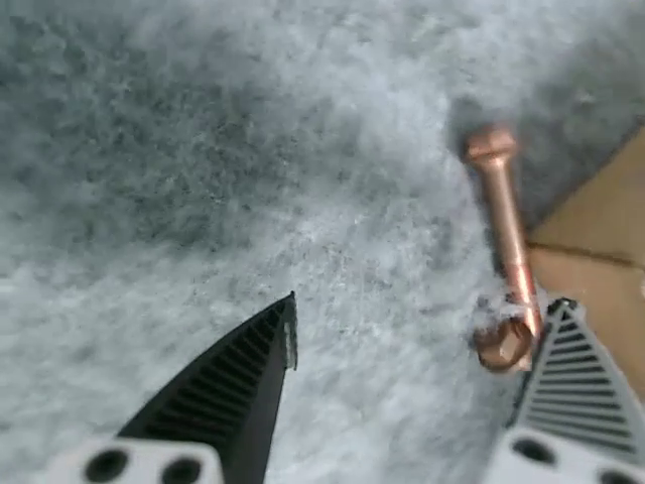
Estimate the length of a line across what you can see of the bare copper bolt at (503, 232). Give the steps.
Actual size ~ 7.8 cm
Edges: (499, 127), (510, 370)
Size in the image = sqrt((510 - 499)**2 + (370 - 127)**2) = 243 px
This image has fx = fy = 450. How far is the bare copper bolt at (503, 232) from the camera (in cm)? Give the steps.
Distance = focal length * actual size / size in the image = 450 * 7.8 / 243 = 14.4 cm
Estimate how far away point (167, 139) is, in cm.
13.1
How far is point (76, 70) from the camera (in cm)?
12.4
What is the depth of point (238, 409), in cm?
9.1
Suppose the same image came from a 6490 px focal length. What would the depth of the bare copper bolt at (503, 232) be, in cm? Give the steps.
Distance = focal length * actual size / size in the image = 6490 * 7.8 / 243 = 208.3 cm
